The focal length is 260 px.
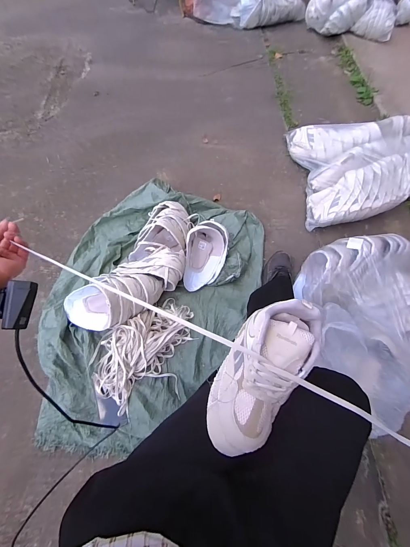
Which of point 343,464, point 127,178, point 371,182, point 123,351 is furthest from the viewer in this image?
point 127,178

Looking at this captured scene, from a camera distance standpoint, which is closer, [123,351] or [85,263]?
[123,351]

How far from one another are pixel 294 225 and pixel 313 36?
159.6 cm

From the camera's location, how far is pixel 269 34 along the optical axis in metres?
1.796

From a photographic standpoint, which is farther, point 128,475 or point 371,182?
point 371,182

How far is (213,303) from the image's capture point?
90.3 cm

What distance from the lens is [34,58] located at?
157.1cm

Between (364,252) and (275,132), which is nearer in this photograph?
(364,252)

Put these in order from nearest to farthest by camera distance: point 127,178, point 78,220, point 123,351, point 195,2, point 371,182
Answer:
point 123,351, point 371,182, point 78,220, point 127,178, point 195,2

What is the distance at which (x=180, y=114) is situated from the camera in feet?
4.617

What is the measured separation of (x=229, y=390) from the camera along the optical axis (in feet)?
1.265

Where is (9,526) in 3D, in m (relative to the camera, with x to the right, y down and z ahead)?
(-0.489, 0.634, 0.646)

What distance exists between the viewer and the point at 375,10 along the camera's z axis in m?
1.528

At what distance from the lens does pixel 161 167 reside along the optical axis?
1187 mm

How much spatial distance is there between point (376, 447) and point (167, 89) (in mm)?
1850

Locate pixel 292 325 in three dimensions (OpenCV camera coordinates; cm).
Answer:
(13.3, 7.9, 38.9)

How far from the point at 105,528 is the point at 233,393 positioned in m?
0.249

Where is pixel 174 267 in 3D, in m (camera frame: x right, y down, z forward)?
(-0.094, -0.018, 0.801)

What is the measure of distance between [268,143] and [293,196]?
1.136 ft

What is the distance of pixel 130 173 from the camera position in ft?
3.852

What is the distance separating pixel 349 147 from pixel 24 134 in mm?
1497

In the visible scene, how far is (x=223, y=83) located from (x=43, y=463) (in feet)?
6.271

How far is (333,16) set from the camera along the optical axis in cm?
162.5
